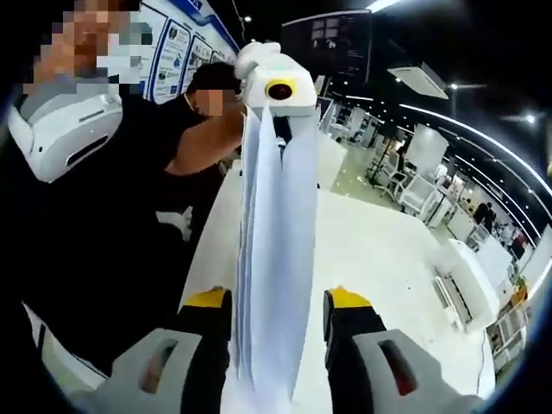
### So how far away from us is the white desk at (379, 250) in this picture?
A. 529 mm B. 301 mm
A. 529 mm

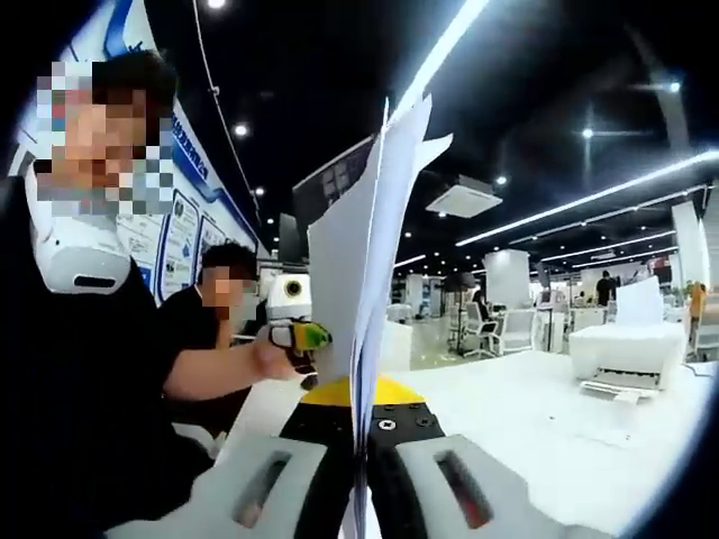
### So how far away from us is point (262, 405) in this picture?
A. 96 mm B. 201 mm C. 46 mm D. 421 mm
D. 421 mm

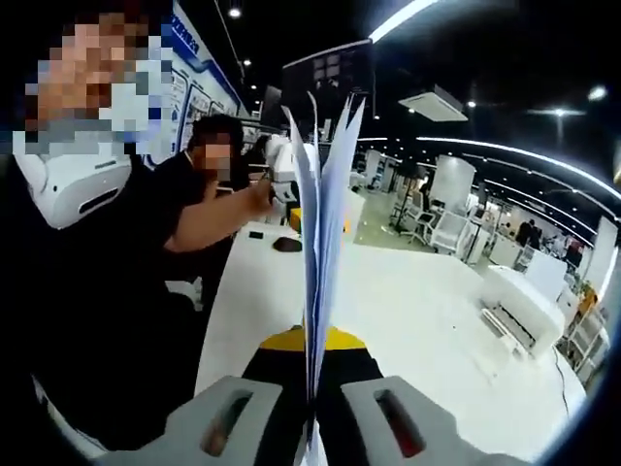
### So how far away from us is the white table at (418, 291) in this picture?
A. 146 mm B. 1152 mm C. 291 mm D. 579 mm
D. 579 mm

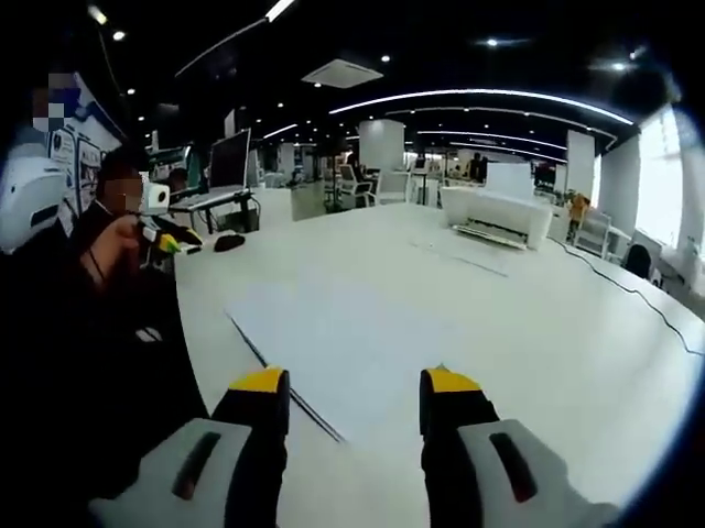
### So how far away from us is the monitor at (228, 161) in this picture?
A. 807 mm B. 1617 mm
A. 807 mm

